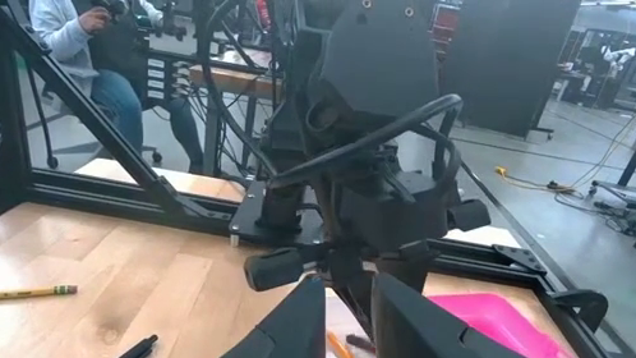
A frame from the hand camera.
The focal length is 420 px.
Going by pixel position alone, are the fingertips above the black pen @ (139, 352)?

Yep.

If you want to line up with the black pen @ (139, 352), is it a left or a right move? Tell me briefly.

For the black pen @ (139, 352), it's left.

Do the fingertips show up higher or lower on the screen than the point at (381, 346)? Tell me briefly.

The fingertips are higher in the image.

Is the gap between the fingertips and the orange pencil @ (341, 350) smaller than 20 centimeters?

nope

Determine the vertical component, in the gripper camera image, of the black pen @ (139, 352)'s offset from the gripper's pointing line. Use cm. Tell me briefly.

About 17.0 centimeters down.

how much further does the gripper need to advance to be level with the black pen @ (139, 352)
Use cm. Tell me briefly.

Still 19.9 centimeters.

